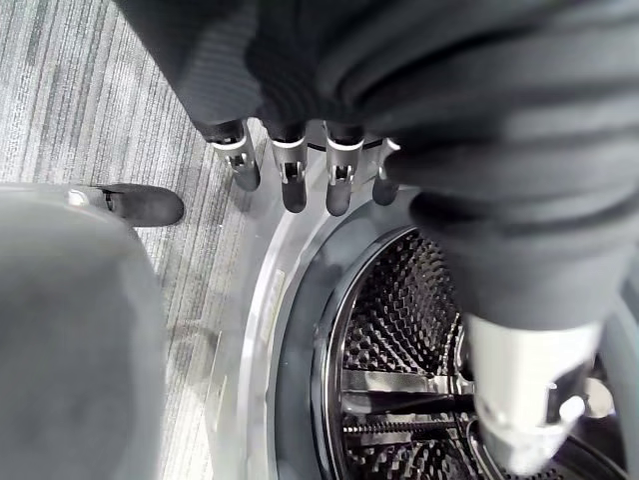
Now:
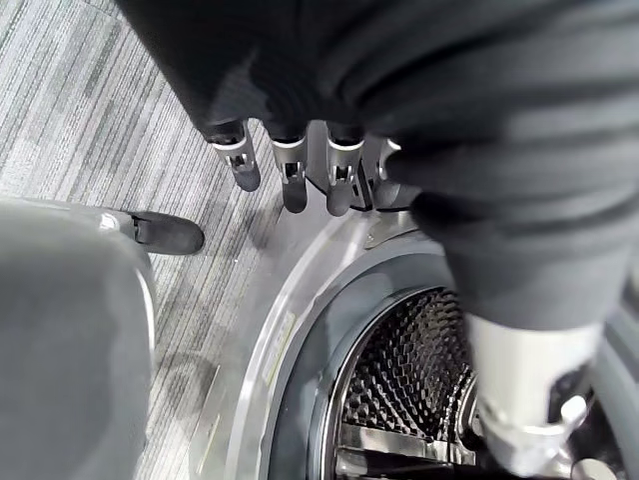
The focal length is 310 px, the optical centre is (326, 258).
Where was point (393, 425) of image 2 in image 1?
[394, 366]
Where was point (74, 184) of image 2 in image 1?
[36, 163]
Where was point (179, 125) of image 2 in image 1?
[135, 84]
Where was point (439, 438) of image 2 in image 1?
[439, 373]
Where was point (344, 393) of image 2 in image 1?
[343, 342]
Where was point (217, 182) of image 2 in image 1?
[187, 143]
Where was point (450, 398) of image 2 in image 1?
[448, 335]
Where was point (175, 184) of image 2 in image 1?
[142, 150]
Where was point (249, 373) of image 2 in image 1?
[247, 333]
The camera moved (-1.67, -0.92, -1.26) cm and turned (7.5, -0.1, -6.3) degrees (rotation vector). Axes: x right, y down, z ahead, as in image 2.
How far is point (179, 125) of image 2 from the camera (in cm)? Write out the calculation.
In image 1: (135, 84)
Lens distortion: small
Without the rotation = (135, 84) rotated by (-7.5, 0.1, 6.3) degrees = (165, 116)
Parallax in x = 165 - 179 = -14 px
Pixels from centre = 165 - 326 = -161 px
Depth = (focal length * move right - pixels from centre * move ahead) / parallax = (310 * (-1.67) - (-161) * (-1.26)) / (-14) = (-517.7 - 202.86) / (-14) = -720.56 / (-14) = 51.5 cm
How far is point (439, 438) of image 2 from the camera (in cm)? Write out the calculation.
In image 1: (439, 373)
Lens distortion: small
Without the rotation = (439, 373) rotated by (-7.5, 0.1, 6.3) degrees = (430, 435)
Parallax in x = 430 - 439 = -9 px, too small to triangulate
Depth by eye ≈ 58.5 cm
